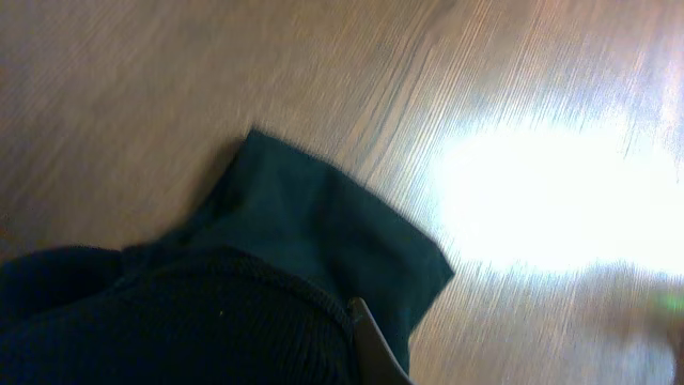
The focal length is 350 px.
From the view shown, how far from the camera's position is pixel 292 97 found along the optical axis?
0.791ft

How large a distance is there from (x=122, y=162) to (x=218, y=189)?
59 millimetres

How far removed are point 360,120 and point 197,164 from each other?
11.4 centimetres

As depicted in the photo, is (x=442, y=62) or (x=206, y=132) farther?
(x=442, y=62)

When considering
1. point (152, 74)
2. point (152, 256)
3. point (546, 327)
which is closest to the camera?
point (152, 256)

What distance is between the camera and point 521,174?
271mm

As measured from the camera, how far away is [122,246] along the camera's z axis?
0.200m

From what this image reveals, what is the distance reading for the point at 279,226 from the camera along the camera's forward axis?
21.7 centimetres

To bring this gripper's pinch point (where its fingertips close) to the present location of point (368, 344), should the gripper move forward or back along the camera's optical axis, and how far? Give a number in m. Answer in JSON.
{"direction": "back", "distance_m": 0.028}

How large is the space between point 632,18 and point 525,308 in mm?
306

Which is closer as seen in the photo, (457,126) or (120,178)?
(120,178)

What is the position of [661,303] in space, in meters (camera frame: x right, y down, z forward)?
(0.256, 0.088, 0.277)

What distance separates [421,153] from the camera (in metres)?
0.254

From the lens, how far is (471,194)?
0.845 feet

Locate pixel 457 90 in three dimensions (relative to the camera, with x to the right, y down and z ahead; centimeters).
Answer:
(9.1, -8.1, 27.3)

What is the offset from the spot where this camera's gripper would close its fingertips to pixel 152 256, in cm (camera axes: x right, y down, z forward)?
(-10.7, 0.2, 10.1)

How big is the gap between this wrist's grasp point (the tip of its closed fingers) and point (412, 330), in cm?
15.1

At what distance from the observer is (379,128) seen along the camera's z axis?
0.251m

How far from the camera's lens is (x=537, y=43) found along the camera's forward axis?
0.301 m

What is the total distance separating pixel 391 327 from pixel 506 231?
11.5 centimetres

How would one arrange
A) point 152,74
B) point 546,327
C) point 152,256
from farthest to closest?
point 546,327
point 152,74
point 152,256

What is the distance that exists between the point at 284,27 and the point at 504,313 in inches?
10.21

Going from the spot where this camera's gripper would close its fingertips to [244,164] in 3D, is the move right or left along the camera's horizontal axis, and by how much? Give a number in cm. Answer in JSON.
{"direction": "left", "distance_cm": 6.1}

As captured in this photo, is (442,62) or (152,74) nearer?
(152,74)

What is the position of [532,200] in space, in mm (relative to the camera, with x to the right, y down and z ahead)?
(148, 6, 269)

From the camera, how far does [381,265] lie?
0.220 m
